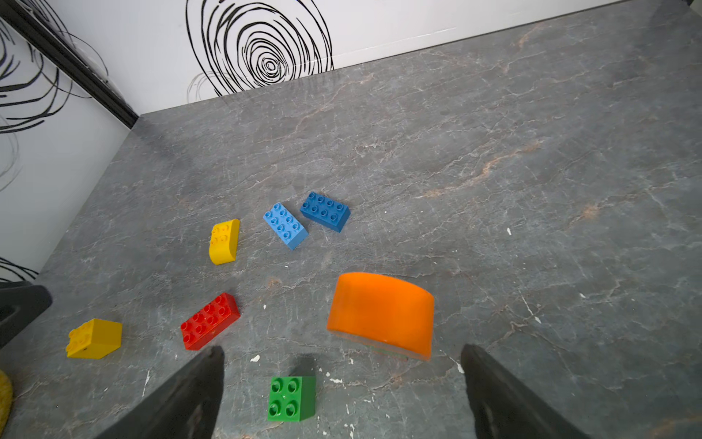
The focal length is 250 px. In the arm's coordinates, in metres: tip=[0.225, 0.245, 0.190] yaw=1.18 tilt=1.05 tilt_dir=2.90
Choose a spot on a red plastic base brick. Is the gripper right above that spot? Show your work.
Red plastic base brick: at (218, 314)
Where the gripper would land: (391, 376)
Gap right in the picture ≈ -0.202 m
Gap up in the picture ≈ 0.060 m
Picture right, in the arm's axes = (cos(yaw), sin(yaw)) = (cos(1.18), sin(1.18)) = (0.381, 0.925)
Picture up, in the arm's axes = (-sin(yaw), cos(yaw)) = (-0.925, 0.381)
Move = gap right × picture right + gap up × picture up = -0.202 × (0.381, 0.925) + 0.060 × (-0.925, 0.381) = (-0.132, -0.164) m
New position = tip + move = (0.225, 0.245) + (-0.132, -0.164) = (0.093, 0.081) m
Length of the move = √((-0.132)² + (-0.164)²) = 0.211 m
Lined up (within 0.02 m)? 0.211 ≥ 0.02, so no
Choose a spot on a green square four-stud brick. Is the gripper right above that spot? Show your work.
Green square four-stud brick: at (291, 397)
Where the gripper would land: (391, 376)
Gap right in the picture ≈ -0.088 m
Gap up in the picture ≈ -0.016 m
Picture right, in the arm's axes = (cos(yaw), sin(yaw)) = (cos(1.18), sin(1.18)) = (0.381, 0.925)
Picture up, in the arm's axes = (-sin(yaw), cos(yaw)) = (-0.925, 0.381)
Move = gap right × picture right + gap up × picture up = -0.088 × (0.381, 0.925) + (-0.016) × (-0.925, 0.381) = (-0.019, -0.087) m
New position = tip + move = (0.225, 0.245) + (-0.019, -0.087) = (0.206, 0.158) m
Length of the move = √((-0.019)² + (-0.087)²) = 0.089 m
Lined up (within 0.02 m)? 0.089 ≥ 0.02, so no
